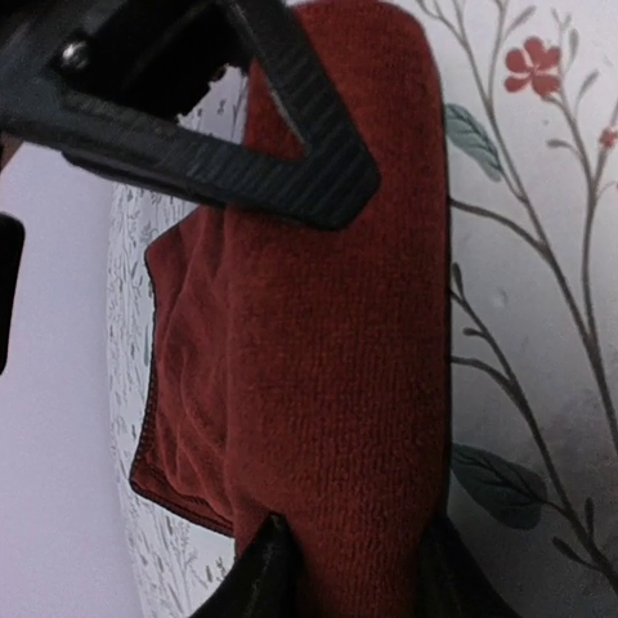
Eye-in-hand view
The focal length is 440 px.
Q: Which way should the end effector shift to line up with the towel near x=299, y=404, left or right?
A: left
